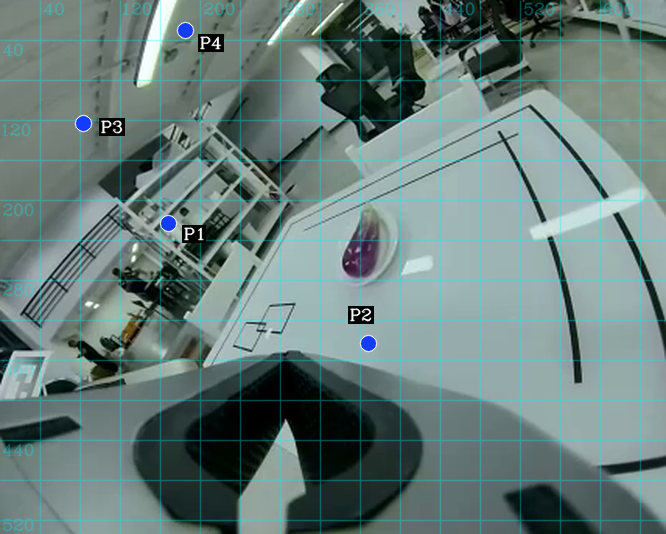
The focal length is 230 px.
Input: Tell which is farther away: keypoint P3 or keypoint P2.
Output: keypoint P3
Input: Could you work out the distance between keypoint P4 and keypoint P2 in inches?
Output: ~137 inches
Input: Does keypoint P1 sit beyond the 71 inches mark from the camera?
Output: yep
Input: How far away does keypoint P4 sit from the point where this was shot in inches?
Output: ~61 inches
